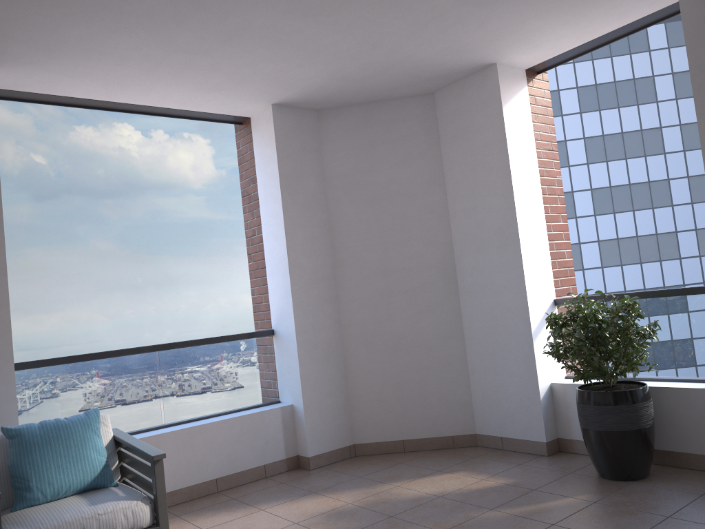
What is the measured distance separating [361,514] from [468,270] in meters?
2.09

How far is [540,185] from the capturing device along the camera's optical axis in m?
4.71

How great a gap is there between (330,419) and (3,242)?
2653mm

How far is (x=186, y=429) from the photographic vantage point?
431cm

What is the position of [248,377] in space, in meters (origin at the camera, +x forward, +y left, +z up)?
(4.87, 0.83, -0.90)

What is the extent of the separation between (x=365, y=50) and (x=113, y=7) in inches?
63.2

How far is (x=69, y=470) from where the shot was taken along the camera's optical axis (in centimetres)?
313

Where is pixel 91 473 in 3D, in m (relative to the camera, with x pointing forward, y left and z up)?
(3.18, 1.36, -1.09)

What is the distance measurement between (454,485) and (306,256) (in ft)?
6.78

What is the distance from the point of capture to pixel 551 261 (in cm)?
467

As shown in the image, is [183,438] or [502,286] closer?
[183,438]

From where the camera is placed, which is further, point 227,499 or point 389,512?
point 227,499

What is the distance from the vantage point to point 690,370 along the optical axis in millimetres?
3904

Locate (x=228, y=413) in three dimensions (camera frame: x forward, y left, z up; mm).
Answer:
(4717, 955, -1152)

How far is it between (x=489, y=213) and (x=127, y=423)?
3043 mm

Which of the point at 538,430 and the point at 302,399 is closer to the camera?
the point at 538,430

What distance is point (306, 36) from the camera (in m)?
3.76

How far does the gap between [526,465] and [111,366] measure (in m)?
2.95

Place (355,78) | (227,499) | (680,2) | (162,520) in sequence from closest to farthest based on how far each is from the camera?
(162,520), (680,2), (227,499), (355,78)

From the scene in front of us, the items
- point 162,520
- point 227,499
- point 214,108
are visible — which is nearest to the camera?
point 162,520

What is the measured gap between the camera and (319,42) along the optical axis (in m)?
3.86

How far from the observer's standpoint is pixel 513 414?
458cm

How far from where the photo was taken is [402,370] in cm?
497
